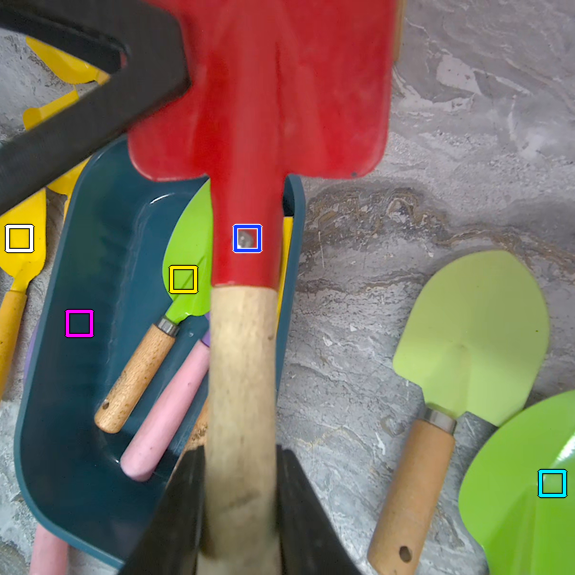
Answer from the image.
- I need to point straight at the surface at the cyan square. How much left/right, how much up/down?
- right by 7 in; down by 3 in
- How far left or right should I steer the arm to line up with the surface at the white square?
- left by 9 in
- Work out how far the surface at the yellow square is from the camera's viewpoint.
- approximately 10 in
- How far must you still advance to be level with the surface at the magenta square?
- approximately 6 in
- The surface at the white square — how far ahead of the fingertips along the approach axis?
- approximately 9 in
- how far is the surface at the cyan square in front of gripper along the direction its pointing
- approximately 2 in
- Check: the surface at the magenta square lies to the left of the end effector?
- yes
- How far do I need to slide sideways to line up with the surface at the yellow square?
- left by 2 in
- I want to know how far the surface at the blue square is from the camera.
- approximately 3 in
